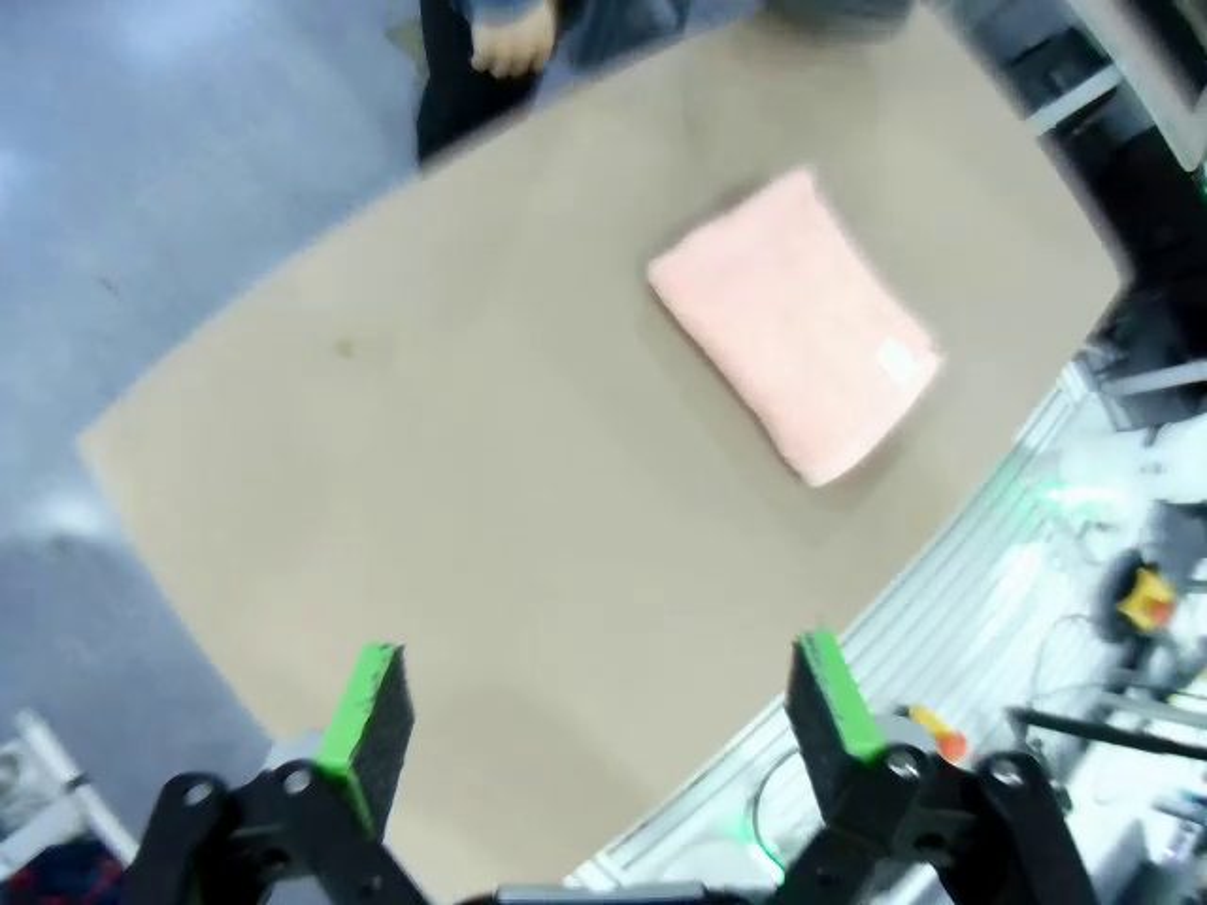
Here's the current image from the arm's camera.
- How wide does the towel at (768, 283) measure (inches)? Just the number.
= 9.8
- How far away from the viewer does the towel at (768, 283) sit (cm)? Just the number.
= 59.1
